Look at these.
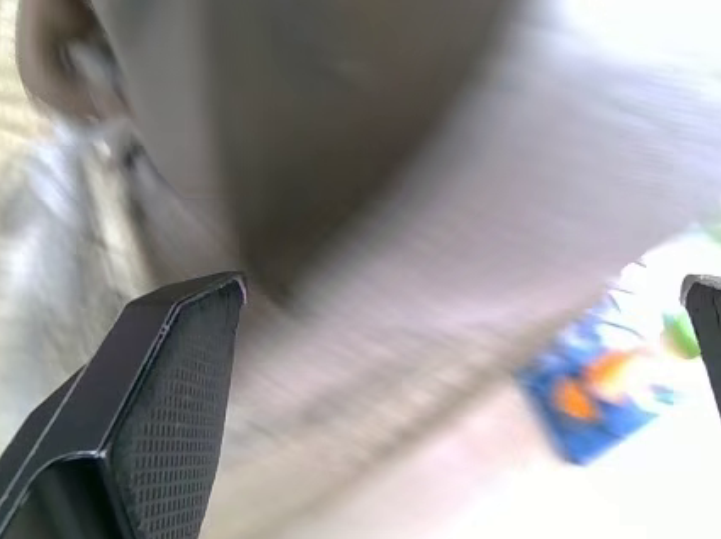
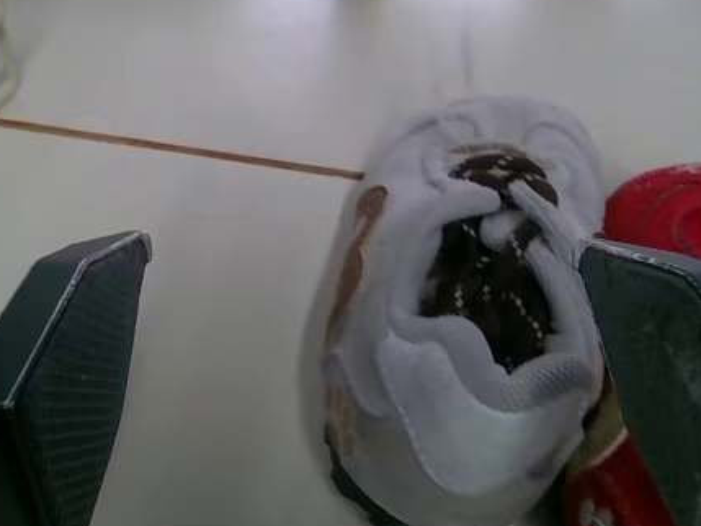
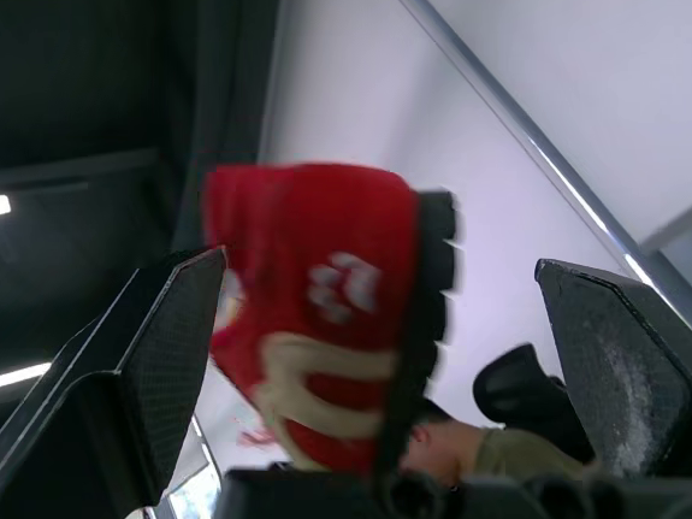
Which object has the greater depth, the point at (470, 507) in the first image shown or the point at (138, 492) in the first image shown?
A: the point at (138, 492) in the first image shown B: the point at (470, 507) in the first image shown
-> B
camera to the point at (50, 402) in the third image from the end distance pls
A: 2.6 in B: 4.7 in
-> A
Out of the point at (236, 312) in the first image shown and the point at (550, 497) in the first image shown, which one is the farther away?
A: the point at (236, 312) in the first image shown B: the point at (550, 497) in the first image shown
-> B
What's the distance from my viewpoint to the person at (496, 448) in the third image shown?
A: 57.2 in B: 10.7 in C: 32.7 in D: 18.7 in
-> C
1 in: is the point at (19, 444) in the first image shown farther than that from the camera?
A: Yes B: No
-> A
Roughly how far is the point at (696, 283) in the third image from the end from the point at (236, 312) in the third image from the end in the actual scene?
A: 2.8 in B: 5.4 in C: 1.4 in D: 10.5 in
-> A
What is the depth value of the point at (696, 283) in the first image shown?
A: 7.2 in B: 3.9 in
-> B
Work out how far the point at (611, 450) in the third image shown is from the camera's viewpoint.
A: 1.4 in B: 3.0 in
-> B
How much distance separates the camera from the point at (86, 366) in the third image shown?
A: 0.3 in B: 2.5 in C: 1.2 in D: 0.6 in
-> B
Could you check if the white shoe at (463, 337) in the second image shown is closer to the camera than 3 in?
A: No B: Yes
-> A
